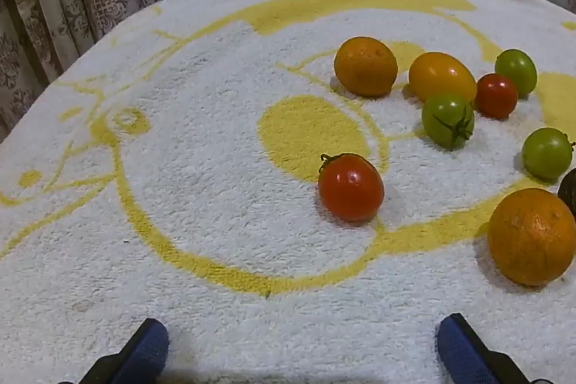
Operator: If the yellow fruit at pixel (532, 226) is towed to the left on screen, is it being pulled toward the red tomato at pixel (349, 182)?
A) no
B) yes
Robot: B) yes
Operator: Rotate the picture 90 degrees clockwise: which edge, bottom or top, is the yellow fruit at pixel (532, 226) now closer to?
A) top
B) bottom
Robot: B) bottom
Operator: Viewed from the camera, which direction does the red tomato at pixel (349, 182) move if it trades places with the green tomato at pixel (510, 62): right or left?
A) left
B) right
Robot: B) right
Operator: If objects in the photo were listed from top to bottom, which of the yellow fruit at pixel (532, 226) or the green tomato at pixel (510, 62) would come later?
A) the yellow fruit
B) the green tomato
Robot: A) the yellow fruit
